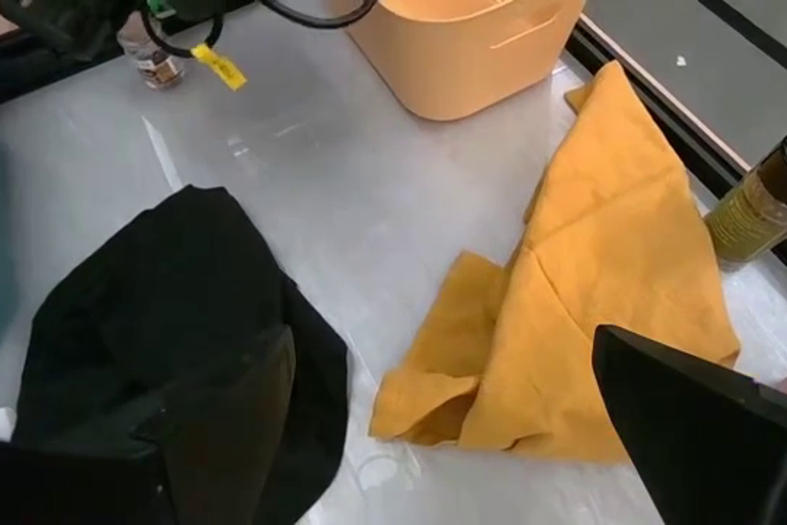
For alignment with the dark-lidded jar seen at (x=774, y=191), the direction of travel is right.
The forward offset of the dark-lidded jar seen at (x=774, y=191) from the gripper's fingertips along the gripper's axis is 17.3 centimeters.
